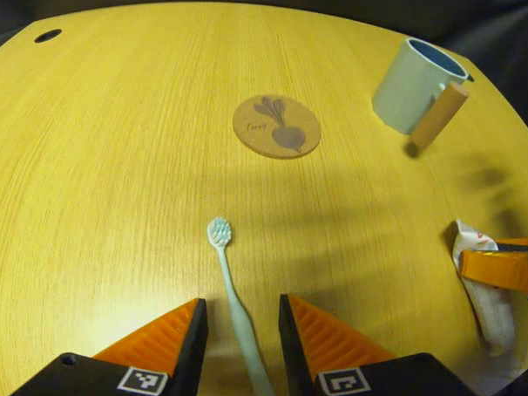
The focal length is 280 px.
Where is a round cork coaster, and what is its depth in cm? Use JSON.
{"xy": [276, 126], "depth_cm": 25.2}
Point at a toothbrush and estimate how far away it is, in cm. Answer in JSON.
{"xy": [240, 320], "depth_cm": 15.3}
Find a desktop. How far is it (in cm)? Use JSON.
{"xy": [57, 172], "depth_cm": 20.1}
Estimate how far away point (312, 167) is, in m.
0.234
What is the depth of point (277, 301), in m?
0.169
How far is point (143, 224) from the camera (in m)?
0.189
